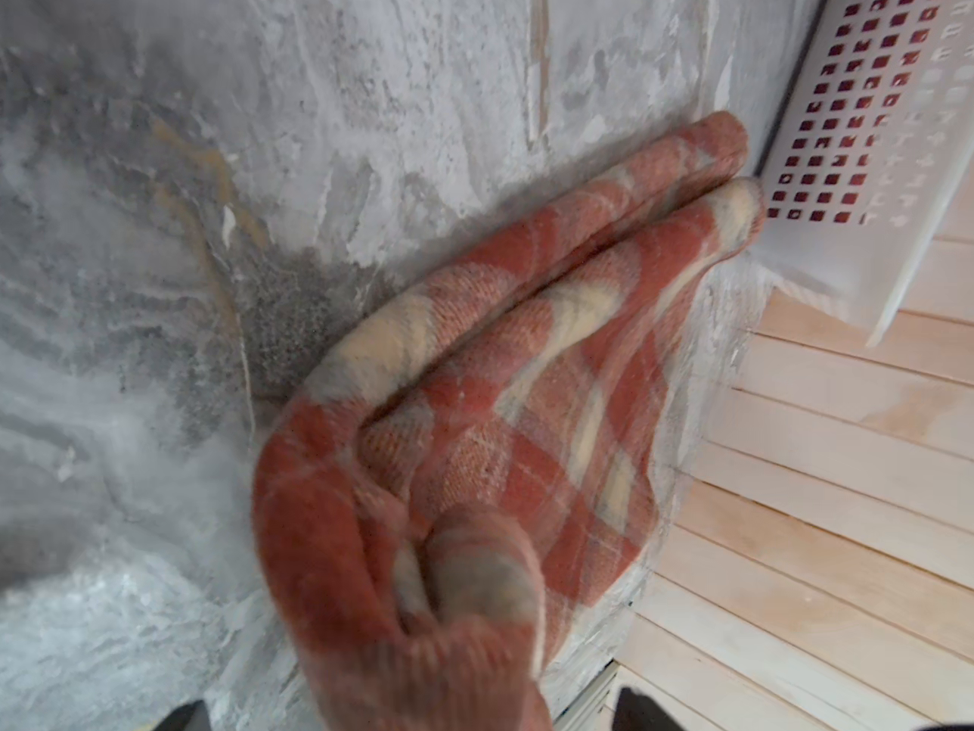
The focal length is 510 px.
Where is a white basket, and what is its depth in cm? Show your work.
Location: (921, 35)
Edges: (798, 78), (968, 159)
Apparent size = sqrt((968 - 798)^2 + (159 - 78)^2) = 188 px
Actual size ≈ 11.3 cm
Depth = focal length * actual size / apparent size = 510 * 11.3 / 188 = 30.7 cm
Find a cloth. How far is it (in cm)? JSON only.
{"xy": [508, 426], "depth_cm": 18.4}
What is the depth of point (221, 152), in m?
0.095
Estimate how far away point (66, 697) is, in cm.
11.1
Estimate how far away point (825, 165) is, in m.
0.324
